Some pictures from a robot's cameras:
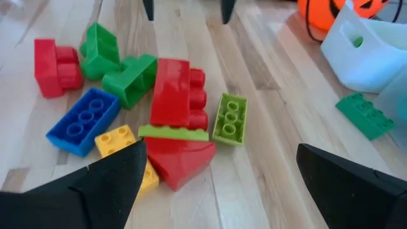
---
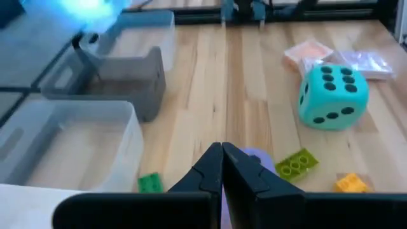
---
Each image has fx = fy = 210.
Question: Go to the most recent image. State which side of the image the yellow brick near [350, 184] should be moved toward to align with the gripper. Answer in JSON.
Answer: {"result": "left"}

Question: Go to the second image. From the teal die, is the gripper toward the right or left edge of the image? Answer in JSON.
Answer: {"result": "left"}

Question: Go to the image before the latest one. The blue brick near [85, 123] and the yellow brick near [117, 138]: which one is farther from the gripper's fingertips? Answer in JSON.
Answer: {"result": "blue brick"}

